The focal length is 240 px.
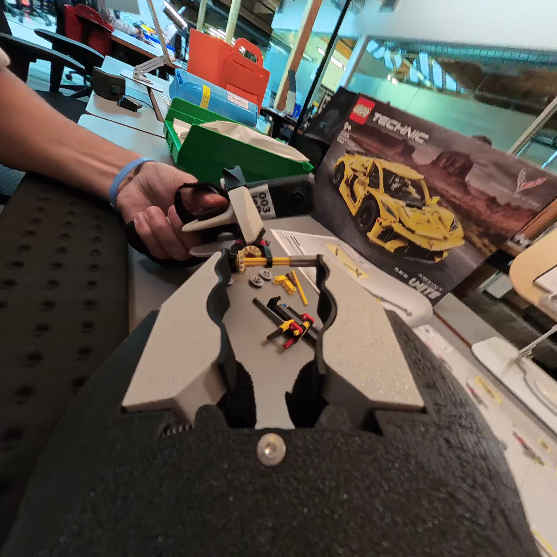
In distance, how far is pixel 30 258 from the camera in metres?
0.190

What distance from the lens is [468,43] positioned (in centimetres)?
343.2

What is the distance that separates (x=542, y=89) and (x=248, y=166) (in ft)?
16.016

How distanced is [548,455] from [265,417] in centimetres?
34.9

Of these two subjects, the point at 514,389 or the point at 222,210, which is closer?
the point at 222,210

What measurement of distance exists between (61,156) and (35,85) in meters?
3.011

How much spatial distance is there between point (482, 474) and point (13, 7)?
237.71 inches

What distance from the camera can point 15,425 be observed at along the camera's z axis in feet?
0.387

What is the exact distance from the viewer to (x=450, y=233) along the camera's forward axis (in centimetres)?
44.0

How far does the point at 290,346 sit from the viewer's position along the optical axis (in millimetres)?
256

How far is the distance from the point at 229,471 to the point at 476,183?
1.741ft

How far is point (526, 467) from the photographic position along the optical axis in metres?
0.258

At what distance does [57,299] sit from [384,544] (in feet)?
0.737

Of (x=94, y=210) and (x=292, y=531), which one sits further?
(x=94, y=210)

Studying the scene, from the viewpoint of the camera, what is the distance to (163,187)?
0.775ft

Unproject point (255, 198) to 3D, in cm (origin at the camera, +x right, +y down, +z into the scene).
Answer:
(-2.7, -9.6, 28.8)

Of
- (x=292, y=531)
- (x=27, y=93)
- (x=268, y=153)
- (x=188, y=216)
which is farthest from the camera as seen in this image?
(x=268, y=153)

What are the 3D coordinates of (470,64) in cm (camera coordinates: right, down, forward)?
(291.5, -326.0, 378.2)

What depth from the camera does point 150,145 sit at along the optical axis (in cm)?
54.4

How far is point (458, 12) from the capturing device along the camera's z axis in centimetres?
350.2

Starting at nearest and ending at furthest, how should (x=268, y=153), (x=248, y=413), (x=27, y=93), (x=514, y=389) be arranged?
(x=248, y=413), (x=27, y=93), (x=514, y=389), (x=268, y=153)

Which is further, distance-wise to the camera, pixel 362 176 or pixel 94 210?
pixel 362 176

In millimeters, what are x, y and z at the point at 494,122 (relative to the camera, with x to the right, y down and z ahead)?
(2965, -2153, 3408)
